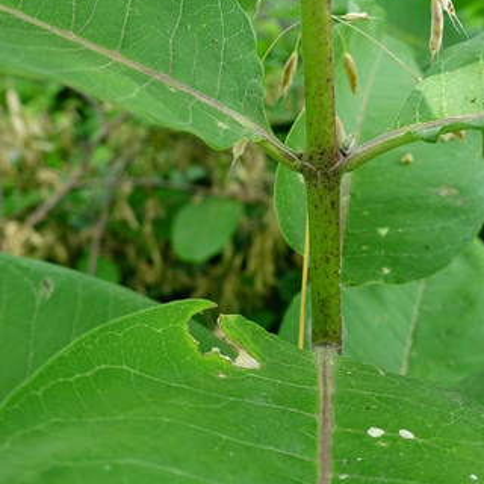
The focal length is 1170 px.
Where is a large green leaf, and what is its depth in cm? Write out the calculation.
Position in the image: (394, 185)
Endpoints: (357, 34), (415, 279)
Size in pixels = √((415 - 357)² + (279 - 34)²) = 252 px
Physical size ≈ 7.4 cm
Distance = focal length × physical size / size in pixels = 1170 × 7.4 / 252 = 34.4 cm
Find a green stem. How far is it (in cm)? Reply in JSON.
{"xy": [321, 120], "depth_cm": 28.4}
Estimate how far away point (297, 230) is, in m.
0.331
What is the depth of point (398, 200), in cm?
34.8
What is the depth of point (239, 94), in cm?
28.9
